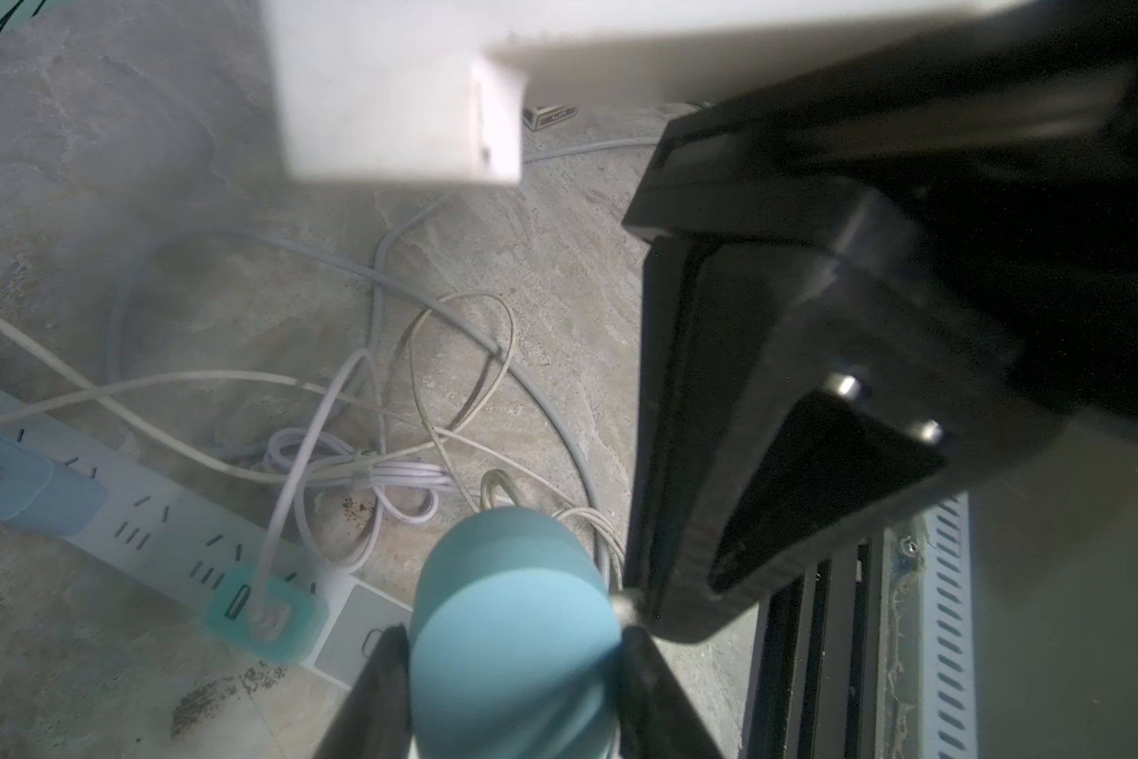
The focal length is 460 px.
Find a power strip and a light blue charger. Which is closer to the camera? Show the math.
Power strip: pixel (173, 540), depth ≈ 23.4 cm
Light blue charger: pixel (512, 625), depth ≈ 8.1 cm
Compare the depths: 8.1 < 23.4
Closer: light blue charger
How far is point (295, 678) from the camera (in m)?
0.243
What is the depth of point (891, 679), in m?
0.297
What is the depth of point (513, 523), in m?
0.093
